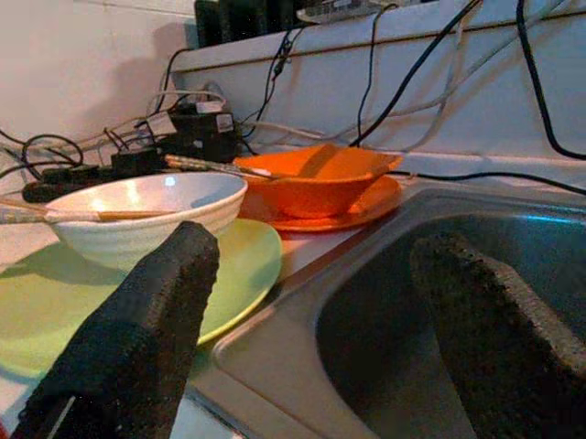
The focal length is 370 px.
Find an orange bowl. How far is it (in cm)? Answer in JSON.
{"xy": [330, 164], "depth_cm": 48.1}
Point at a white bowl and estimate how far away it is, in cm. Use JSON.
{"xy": [135, 235], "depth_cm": 23.4}
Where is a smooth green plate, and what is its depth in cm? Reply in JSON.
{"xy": [53, 288], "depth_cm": 28.2}
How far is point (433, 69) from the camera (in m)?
0.47
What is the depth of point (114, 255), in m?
0.24
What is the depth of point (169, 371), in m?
0.07
